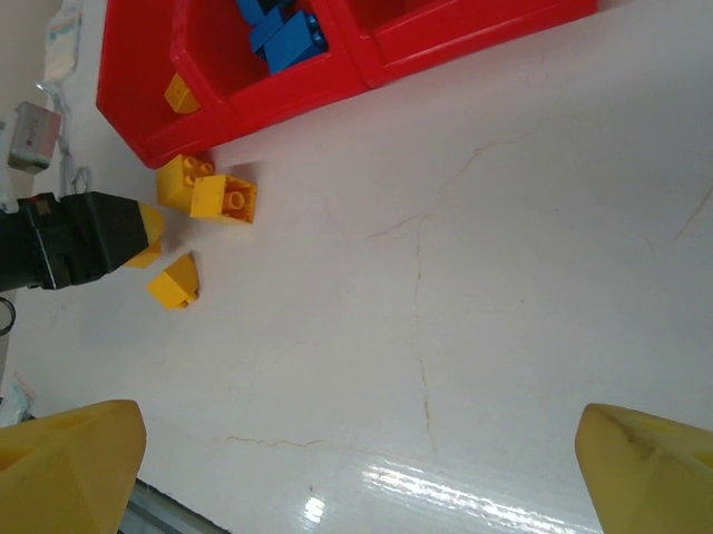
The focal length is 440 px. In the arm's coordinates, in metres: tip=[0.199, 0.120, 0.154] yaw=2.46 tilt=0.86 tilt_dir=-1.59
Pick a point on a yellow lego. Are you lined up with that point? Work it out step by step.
Yellow lego: at (174, 288)
Where the gripper would land if lowered straight down: (533, 379)
Error right in the image ≈ -0.272 m
Error up in the image ≈ 0.060 m
Image right, in the arm's axes = (cos(yaw), sin(yaw)) = (cos(2.46), sin(2.46)) = (-0.777, 0.630)
Image up, in the arm's axes = (-sin(yaw), cos(yaw)) = (-0.630, -0.777)
Move = error right × image right + error up × image up = -0.272 × (-0.777, 0.630) + 0.060 × (-0.630, -0.777) = (0.174, -0.218) m
Goal = tip + move = (0.199, 0.120) + (0.174, -0.218) = (0.373, -0.098) m
Length of the move = √(0.174² + (-0.218)²) = 0.279 m
Lined up (within 0.02 m)? 0.279 ≥ 0.02, so no
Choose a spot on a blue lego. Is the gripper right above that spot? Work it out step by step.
Blue lego: at (298, 41)
Where the gripper would land if lowered straight down: (533, 379)
Error right in the image ≈ -0.126 m
Error up in the image ≈ 0.214 m
Image right, in the arm's axes = (cos(yaw), sin(yaw)) = (cos(2.46), sin(2.46)) = (-0.777, 0.630)
Image up, in the arm's axes = (-sin(yaw), cos(yaw)) = (-0.630, -0.777)
Move = error right × image right + error up × image up = -0.126 × (-0.777, 0.630) + 0.214 × (-0.630, -0.777) = (-0.037, -0.246) m
Goal = tip + move = (0.199, 0.120) + (-0.037, -0.246) = (0.162, -0.126) m
Length of the move = √((-0.037)² + (-0.246)²) = 0.249 m
Lined up (within 0.02 m)? 0.249 ≥ 0.02, so no
